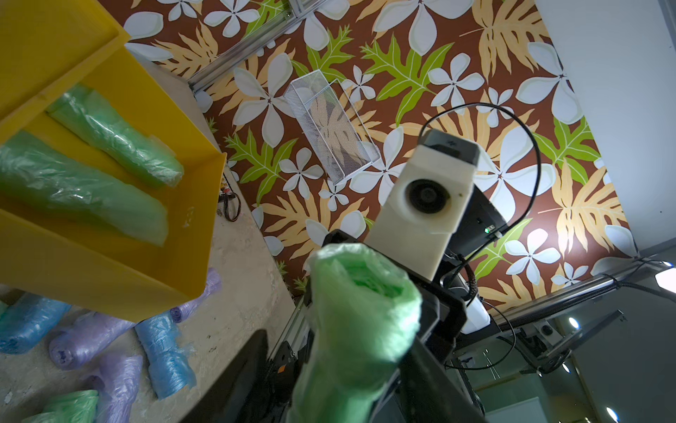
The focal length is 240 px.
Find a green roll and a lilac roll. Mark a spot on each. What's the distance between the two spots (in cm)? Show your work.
Green roll: at (74, 194), depth ≈ 16.0 cm
Lilac roll: at (92, 332), depth ≈ 25.4 cm
Offset across the image ≈ 15.8 cm
Depth offset = 25.4 - 16.0 = 9.4 cm
Distance = √(offset across the image² + depth offset²) = √(15.8² + 9.4²) = 18.4 cm
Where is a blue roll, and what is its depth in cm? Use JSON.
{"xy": [172, 375], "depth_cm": 31.0}
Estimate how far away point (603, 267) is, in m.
0.667
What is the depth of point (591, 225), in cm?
66.0
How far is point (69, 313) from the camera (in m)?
0.266
